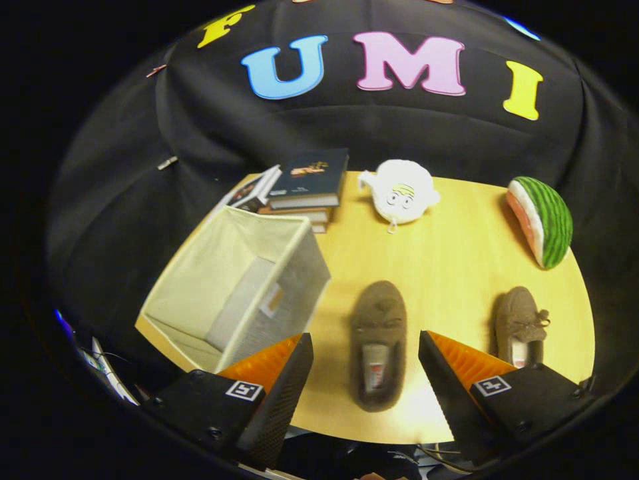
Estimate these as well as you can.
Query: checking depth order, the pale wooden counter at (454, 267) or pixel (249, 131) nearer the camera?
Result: pale wooden counter at (454, 267)
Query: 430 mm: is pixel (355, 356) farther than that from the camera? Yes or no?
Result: No.
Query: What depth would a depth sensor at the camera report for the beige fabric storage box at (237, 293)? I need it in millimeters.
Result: 431
